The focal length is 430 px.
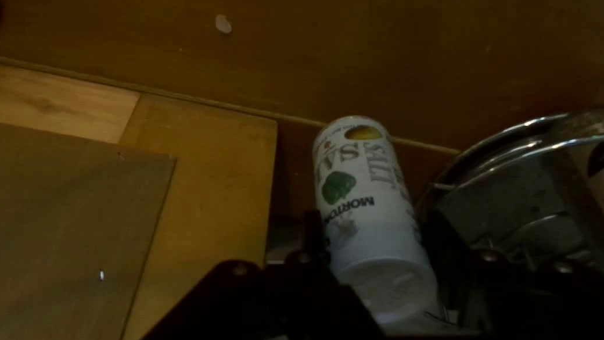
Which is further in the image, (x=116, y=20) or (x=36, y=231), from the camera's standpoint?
(x=116, y=20)

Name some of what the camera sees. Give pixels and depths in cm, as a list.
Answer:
- white Morton salt bottle (372, 215): 15.1 cm

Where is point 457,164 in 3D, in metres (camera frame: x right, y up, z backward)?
(0.083, 0.003, -0.230)

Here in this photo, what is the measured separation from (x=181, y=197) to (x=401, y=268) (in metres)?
0.10

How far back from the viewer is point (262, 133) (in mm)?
217

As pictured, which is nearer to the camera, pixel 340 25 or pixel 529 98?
pixel 340 25

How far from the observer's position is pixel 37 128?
7.31 inches

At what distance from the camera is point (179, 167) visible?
7.51 inches

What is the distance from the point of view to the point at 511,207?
242mm

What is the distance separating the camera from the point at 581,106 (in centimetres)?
21.9

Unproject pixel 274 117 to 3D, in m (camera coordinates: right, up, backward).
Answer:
(-0.015, 0.028, -0.227)

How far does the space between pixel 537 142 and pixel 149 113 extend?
0.19m

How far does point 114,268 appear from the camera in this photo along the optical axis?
152 mm

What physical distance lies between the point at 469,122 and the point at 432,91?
3.0 cm

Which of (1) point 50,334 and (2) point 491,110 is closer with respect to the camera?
(1) point 50,334

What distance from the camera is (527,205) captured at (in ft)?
0.77

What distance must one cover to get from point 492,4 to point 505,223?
130mm

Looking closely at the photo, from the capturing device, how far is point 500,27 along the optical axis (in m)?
0.19
